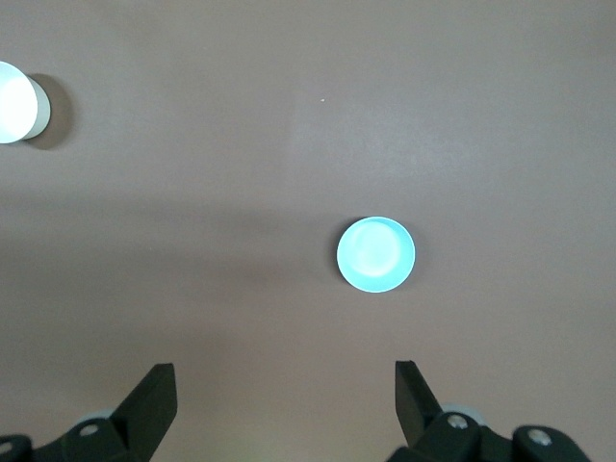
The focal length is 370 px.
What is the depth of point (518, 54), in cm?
55.6
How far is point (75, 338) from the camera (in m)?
0.67
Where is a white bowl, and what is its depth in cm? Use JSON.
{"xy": [14, 101], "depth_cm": 57.1}
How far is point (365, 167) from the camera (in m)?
0.59
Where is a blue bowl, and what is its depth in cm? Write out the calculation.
Location: (376, 254)
Edges: (336, 254), (415, 254)
Apparent span = 415 - 336 = 79 px
True span ≈ 12.3 cm
Distance = focal length · true span / apparent span = 370 · 12.3 / 79 = 57.6 cm
